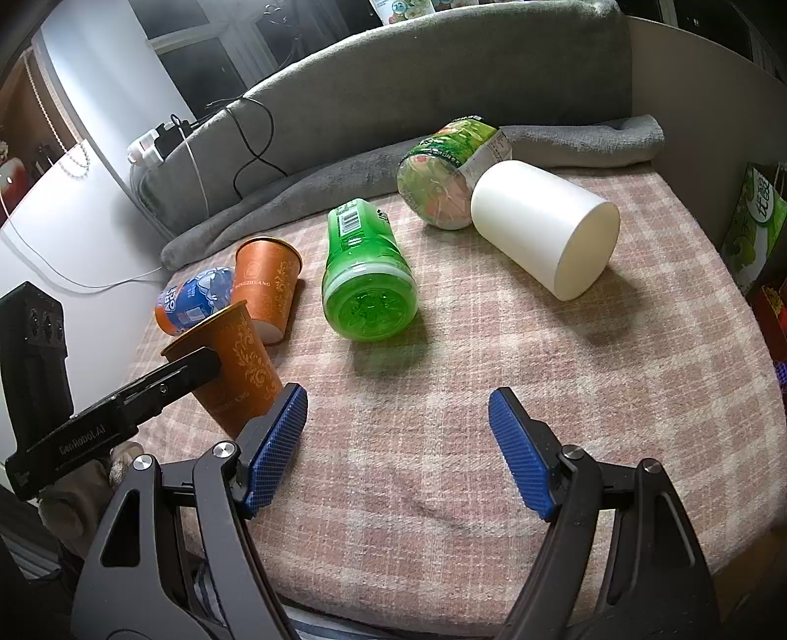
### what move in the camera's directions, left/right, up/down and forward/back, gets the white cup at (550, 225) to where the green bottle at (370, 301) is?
10.5cm to the left, 4.2cm down, 4.2cm forward.

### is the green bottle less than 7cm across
Yes.

